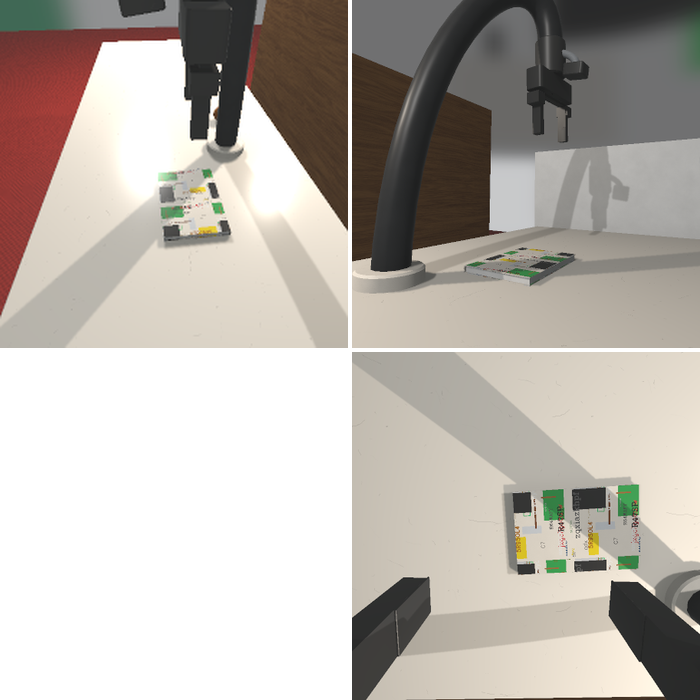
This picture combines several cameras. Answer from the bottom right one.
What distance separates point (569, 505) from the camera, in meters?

0.327 m, roughly.

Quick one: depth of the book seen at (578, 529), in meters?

It's about 0.332 m away.

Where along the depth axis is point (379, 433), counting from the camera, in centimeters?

Around 32.0 cm.

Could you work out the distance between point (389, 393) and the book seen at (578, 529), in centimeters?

Close to 31.1 cm.

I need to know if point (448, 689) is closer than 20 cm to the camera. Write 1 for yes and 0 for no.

0

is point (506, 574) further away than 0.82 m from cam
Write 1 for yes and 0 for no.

0

